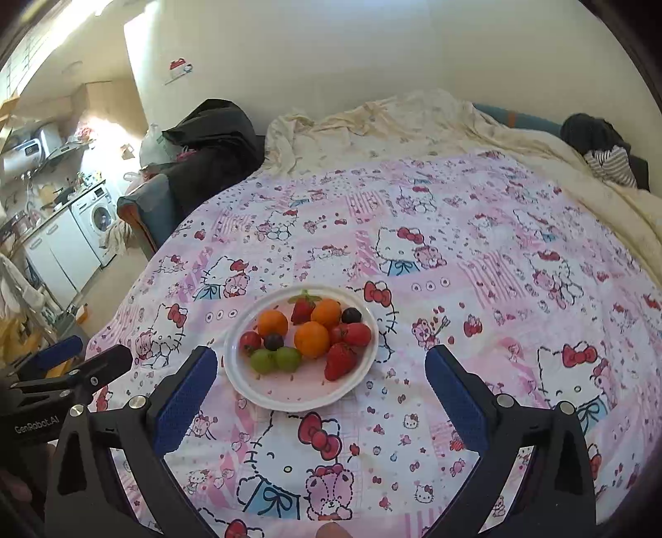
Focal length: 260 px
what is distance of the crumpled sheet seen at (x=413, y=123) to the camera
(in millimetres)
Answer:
1116 millimetres
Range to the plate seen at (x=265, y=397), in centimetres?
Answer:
25.9 centimetres
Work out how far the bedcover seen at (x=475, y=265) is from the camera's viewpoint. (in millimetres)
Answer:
339 millimetres
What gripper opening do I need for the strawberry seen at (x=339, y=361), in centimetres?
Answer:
3.4 centimetres
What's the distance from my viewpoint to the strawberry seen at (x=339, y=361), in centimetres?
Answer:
27.5 centimetres
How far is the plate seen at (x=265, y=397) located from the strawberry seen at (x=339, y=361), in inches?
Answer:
3.7 inches
